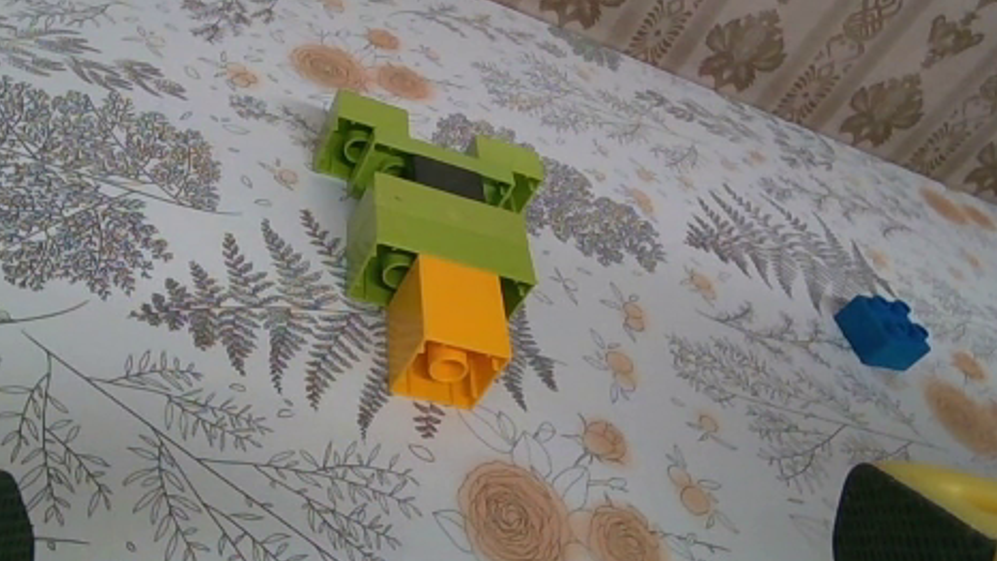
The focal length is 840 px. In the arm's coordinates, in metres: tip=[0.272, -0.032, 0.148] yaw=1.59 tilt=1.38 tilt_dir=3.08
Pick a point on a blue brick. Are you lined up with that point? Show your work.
Blue brick: pixel (873, 322)
Where the gripper would land if it went straight down: below the picture
Error right in the picture ≈ 0.301 m
Error up in the picture ≈ 0.244 m
Picture right, in the arm's axes = (cos(yaw), sin(yaw)) = (cos(1.59), sin(1.59)) = (-0.019, 1.000)
Picture up, in the arm's axes = (-sin(yaw), cos(yaw)) = (-1.000, -0.019)
Move = error right × picture right + error up × picture up = 0.301 × (-0.019, 1.000) + 0.244 × (-1.000, -0.019) = (-0.250, 0.296) m
New position = tip + move = (0.272, -0.032) + (-0.250, 0.296) = (0.022, 0.264) m
Length of the move = √((-0.250)² + 0.296²) = 0.387 m
Lined up (within 0.02 m)? 0.387 ≥ 0.02, so no
